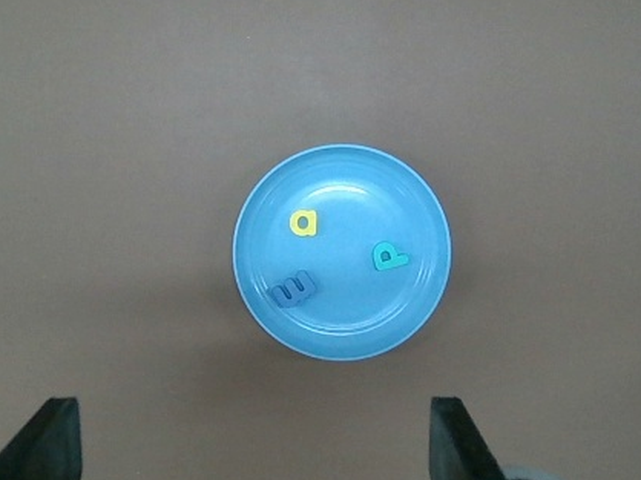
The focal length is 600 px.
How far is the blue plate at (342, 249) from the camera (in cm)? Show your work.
Actual size ~ 19.8 cm
Edge pixels: (233, 252), (451, 252)
Size in pixels = 451 - 233 = 218 px
Distance from the camera = focal length * actual size / size in pixels = 600 * 19.8 / 218 = 54.5 cm
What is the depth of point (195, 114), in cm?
55.5
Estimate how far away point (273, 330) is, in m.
0.54
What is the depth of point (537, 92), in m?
0.56
